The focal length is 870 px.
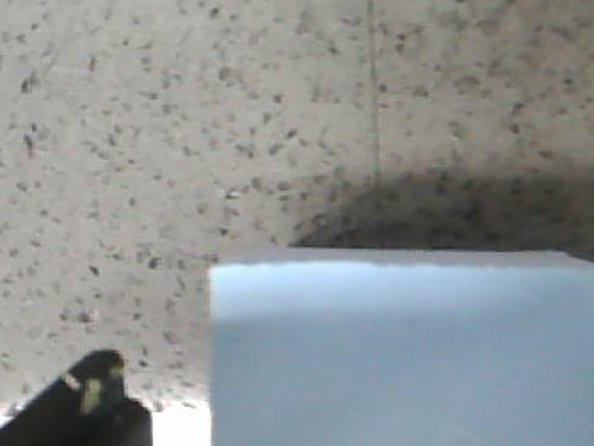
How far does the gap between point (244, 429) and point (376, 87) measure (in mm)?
85

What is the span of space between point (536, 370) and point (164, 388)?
9.4cm

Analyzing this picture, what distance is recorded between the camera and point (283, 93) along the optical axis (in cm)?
19.0

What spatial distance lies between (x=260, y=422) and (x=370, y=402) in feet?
0.054

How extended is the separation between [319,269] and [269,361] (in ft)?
0.050

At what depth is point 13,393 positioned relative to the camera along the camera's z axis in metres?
0.198

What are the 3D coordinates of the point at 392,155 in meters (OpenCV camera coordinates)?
(0.020, -0.014, 0.187)

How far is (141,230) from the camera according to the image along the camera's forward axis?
19.5 centimetres

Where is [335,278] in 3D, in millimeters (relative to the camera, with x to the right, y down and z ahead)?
(6, 8, 130)

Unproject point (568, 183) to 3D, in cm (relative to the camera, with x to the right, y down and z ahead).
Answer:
(5.7, -0.8, 18.1)

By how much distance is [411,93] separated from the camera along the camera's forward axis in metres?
0.186

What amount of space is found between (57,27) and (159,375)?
0.079 m

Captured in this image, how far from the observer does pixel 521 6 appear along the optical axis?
0.183m

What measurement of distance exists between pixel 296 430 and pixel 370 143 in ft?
0.249

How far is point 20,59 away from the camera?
199 mm

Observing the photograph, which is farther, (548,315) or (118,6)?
(118,6)

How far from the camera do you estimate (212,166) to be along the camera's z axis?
0.631 feet

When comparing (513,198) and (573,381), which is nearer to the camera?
(573,381)

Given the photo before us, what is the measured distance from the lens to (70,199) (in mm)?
197

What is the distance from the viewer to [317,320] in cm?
13.0

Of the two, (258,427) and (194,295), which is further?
(194,295)
